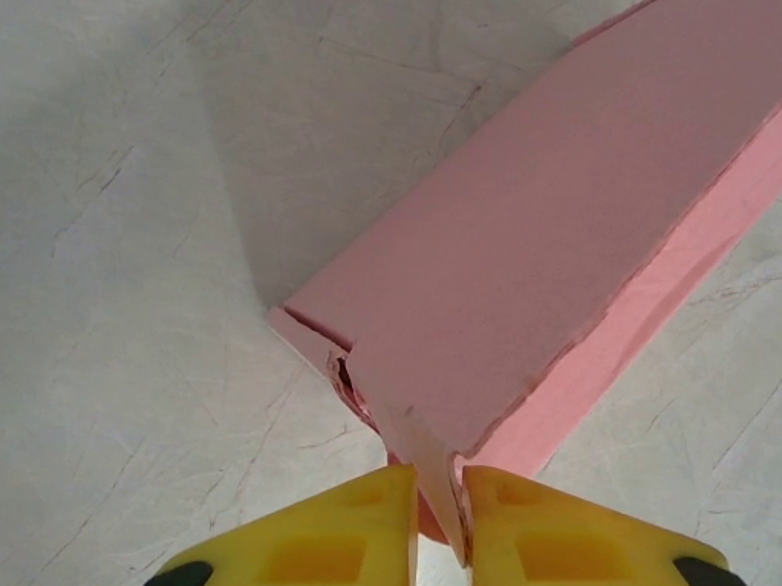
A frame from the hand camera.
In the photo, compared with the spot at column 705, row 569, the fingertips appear higher.
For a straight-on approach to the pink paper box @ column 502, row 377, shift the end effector 0.7 cm to the right and 3.0 cm up.
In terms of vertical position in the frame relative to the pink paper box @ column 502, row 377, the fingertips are further down.
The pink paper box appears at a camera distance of 7.2 cm.
